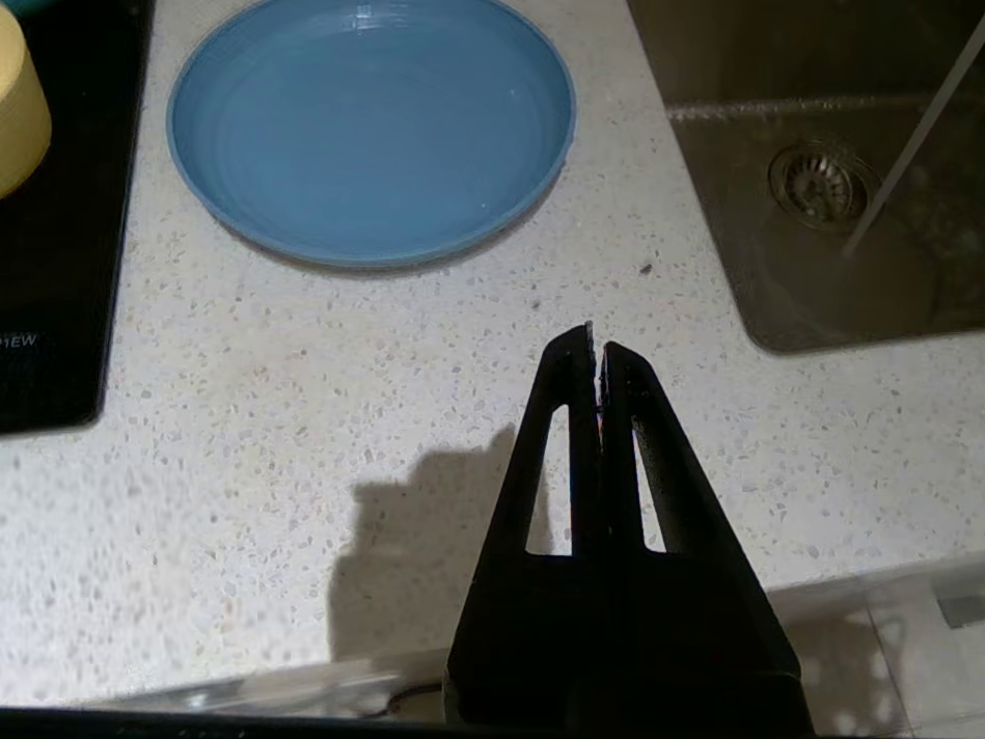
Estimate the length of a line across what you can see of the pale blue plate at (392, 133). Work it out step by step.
Actual span ≈ 19.8 cm
Endpoints: (168, 133), (572, 133)
Span in the image = 572 − 168 = 404 px
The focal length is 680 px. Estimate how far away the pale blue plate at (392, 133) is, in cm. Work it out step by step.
Distance from the camera = focal length × actual span ÷ span in the image = 680 × 19.8 ÷ 404 = 33.3 cm
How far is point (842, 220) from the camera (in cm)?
66.1
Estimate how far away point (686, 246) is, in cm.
34.8
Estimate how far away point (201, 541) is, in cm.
26.6
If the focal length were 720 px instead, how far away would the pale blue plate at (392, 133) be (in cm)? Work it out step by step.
Distance from the camera = focal length × actual span ÷ span in the image = 720 × 19.8 ÷ 404 = 35.3 cm
